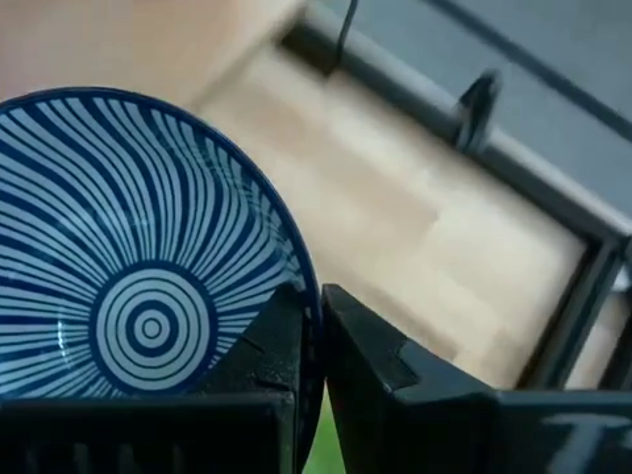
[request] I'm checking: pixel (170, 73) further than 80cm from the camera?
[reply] no
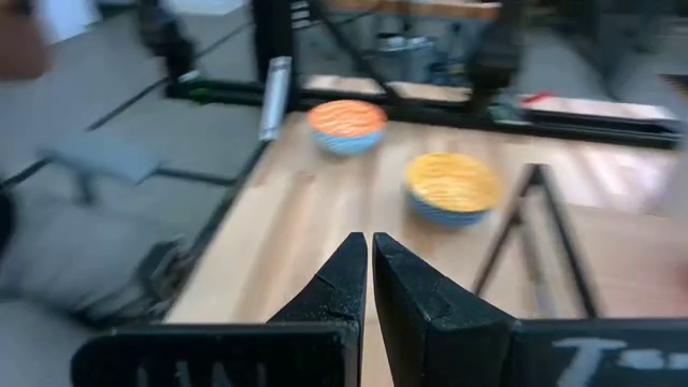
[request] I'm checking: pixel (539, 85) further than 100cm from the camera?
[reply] yes
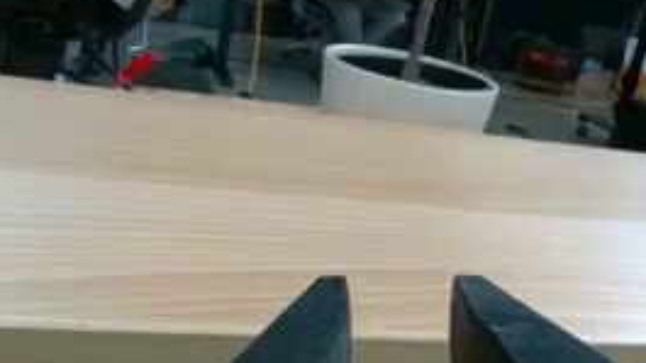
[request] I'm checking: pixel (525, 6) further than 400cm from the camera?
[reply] no
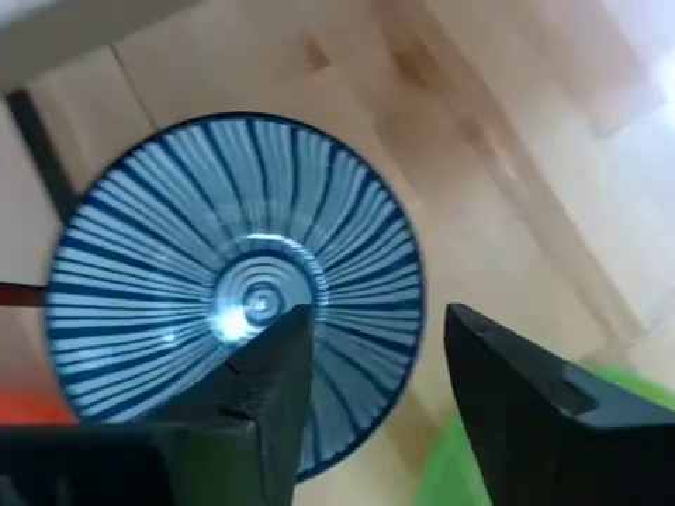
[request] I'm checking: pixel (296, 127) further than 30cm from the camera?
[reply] no
